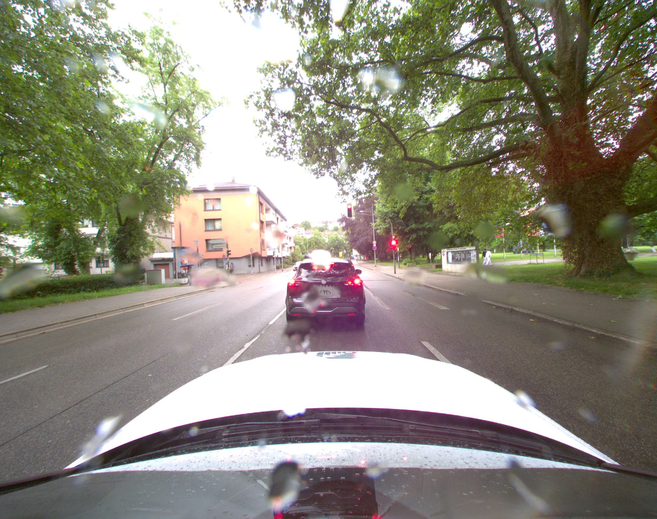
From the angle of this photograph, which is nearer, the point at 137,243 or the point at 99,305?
the point at 99,305

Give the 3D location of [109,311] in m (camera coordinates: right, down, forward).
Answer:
(-7.94, 1.87, 8.72)

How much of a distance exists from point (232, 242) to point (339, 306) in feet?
105

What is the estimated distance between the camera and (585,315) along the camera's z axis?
547cm

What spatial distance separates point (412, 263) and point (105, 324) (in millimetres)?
27626

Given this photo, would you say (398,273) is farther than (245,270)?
No

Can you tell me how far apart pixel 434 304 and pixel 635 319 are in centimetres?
415

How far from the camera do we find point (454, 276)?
1578 centimetres

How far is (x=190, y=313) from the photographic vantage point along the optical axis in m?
8.06

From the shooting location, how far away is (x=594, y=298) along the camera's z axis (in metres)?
6.95

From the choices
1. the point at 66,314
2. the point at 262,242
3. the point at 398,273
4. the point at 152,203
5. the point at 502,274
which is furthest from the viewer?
the point at 262,242

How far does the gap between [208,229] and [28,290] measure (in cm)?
2328

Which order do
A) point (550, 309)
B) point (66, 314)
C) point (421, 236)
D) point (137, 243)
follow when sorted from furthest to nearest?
point (421, 236)
point (137, 243)
point (66, 314)
point (550, 309)

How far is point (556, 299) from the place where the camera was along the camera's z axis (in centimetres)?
715

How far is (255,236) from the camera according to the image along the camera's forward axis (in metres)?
33.9

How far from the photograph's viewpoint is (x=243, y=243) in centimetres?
3387

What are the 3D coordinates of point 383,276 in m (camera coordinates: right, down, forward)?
(4.29, 1.55, 21.11)

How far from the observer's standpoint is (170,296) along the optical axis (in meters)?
11.9

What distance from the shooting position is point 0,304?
358 inches

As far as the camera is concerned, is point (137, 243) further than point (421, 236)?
No

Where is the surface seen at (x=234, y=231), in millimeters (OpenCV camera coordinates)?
(-13623, -3648, 33847)

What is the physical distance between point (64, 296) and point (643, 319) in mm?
19593

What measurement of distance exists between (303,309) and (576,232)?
11825mm
